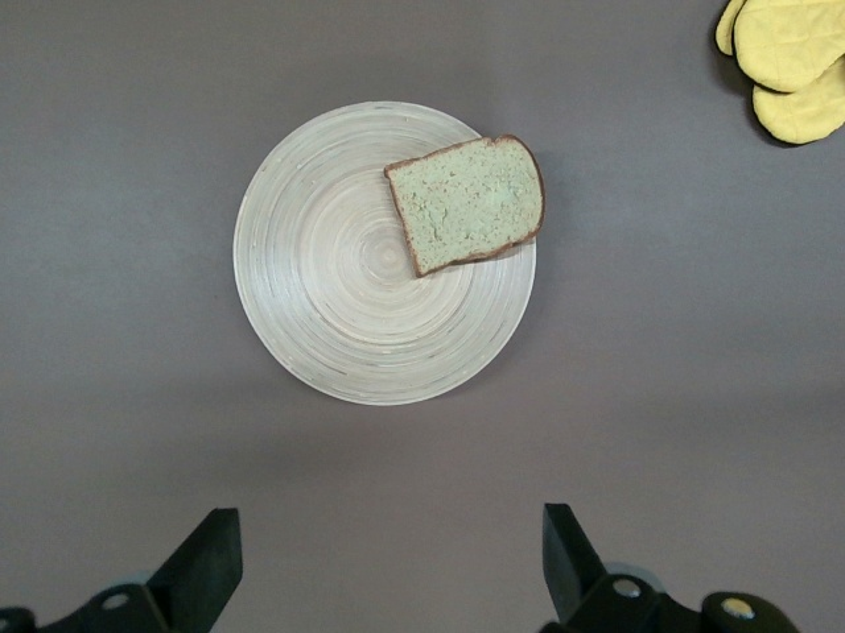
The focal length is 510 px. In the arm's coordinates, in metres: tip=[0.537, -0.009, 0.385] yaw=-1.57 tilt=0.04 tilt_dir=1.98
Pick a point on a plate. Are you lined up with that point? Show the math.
Plate: at (330, 290)
Spot straight below the gripper: (430, 344)
Offset right in the picture ≈ -0.105 m
Offset up in the picture ≈ 0.057 m
Picture right, in the arm's axes = (cos(yaw), sin(yaw)) = (cos(-1.57), sin(-1.57)) = (0.001, -1.000)
Picture up, in the arm's axes = (-sin(yaw), cos(yaw)) = (1.000, 0.001)
Move = offset right × picture right + offset up × picture up = -0.105 × (0.001, -1.000) + 0.057 × (1.000, 0.001) = (0.057, 0.105) m
Goal = tip + move = (0.537, -0.009) + (0.057, 0.105) = (0.594, 0.096) m
Length of the move = √(0.057² + 0.105²) = 0.119 m
Lined up (within 0.02 m)? 0.119 ≥ 0.02, so no
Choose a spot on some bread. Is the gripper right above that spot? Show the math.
Bread: at (466, 205)
Spot straight below the gripper: (430, 344)
Offset right in the picture ≈ 0.038 m
Offset up in the picture ≈ 0.139 m
Picture right, in the arm's axes = (cos(yaw), sin(yaw)) = (cos(-1.57), sin(-1.57)) = (0.001, -1.000)
Picture up, in the arm's axes = (-sin(yaw), cos(yaw)) = (1.000, 0.001)
Move = offset right × picture right + offset up × picture up = 0.038 × (0.001, -1.000) + 0.139 × (1.000, 0.001) = (0.139, -0.038) m
Goal = tip + move = (0.537, -0.009) + (0.139, -0.038) = (0.676, -0.047) m
Length of the move = √(0.139² + (-0.038)²) = 0.144 m
Lined up (within 0.02 m)? 0.144 ≥ 0.02, so no
